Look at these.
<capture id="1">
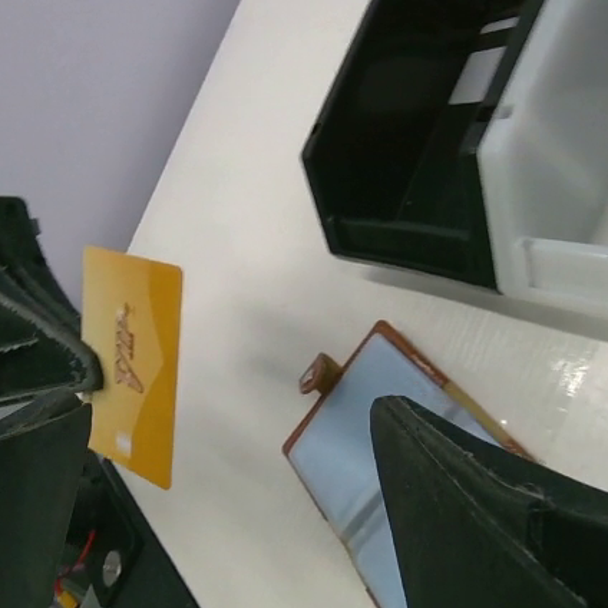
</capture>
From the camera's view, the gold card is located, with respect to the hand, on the left.
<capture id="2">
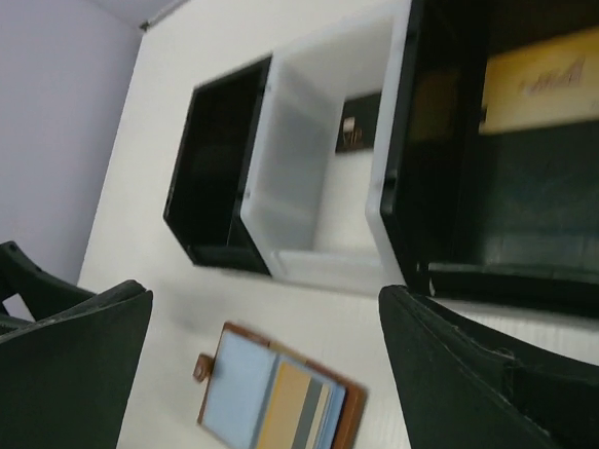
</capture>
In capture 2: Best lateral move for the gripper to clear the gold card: left.
